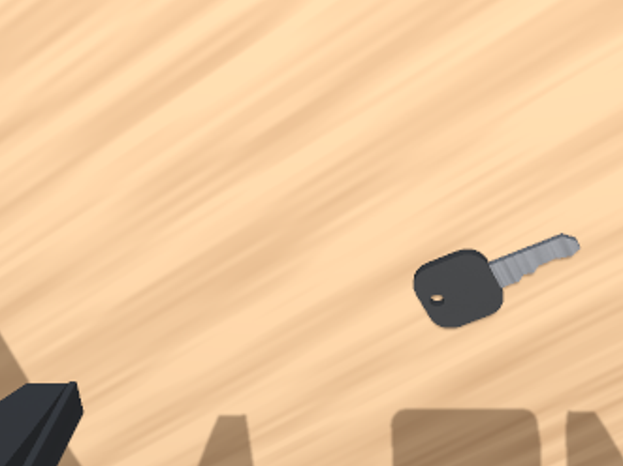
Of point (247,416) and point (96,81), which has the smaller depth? point (96,81)
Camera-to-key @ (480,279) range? 23.3 cm
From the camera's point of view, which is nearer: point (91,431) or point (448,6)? point (448,6)
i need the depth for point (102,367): 26.7 cm
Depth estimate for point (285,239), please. 23.6 cm
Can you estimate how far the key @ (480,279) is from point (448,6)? 7.6 cm
